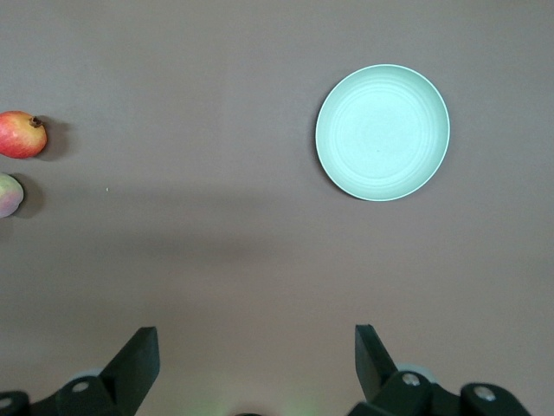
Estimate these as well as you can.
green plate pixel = <382, 132>
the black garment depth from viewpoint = Black garment not found.
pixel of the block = Not found.
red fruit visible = Yes.
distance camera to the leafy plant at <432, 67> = Not in frame.
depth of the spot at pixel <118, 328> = 26 inches.
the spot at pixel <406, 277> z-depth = 25 inches.
